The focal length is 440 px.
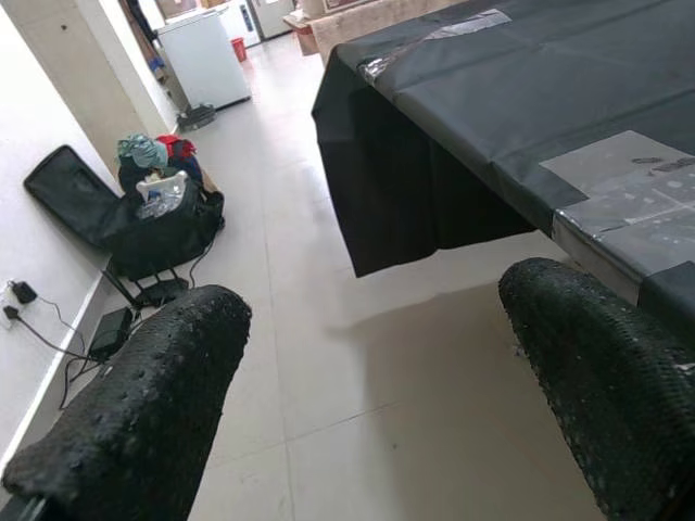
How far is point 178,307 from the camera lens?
8.3 cm

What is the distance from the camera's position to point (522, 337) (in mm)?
95

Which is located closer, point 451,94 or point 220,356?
point 220,356

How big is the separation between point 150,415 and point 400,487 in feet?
2.656

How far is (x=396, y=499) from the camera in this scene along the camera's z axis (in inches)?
29.81

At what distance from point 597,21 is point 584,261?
31.4 centimetres

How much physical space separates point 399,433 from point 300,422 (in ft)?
0.701

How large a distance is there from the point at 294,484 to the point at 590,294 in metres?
0.866

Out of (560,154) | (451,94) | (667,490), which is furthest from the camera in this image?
(451,94)

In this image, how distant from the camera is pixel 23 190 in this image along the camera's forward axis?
4.319 ft

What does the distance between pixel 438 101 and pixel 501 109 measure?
2.54 inches

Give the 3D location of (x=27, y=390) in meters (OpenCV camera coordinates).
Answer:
(-0.823, 0.327, 1.109)

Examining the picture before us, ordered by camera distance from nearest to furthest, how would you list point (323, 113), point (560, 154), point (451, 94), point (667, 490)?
point (667, 490) < point (560, 154) < point (451, 94) < point (323, 113)

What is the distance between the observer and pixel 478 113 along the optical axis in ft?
1.005

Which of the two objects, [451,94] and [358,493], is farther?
[358,493]

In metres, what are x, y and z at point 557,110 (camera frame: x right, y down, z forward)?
(0.125, -0.093, 0.271)

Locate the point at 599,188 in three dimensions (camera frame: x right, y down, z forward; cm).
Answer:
(11.2, -3.3, 20.1)

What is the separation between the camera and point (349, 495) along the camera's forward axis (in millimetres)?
782

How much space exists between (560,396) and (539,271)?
0.081 ft

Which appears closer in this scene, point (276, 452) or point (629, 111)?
point (629, 111)

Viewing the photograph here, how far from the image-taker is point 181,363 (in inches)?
2.77

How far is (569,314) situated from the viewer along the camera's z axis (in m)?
0.077

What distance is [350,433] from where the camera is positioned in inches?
34.05
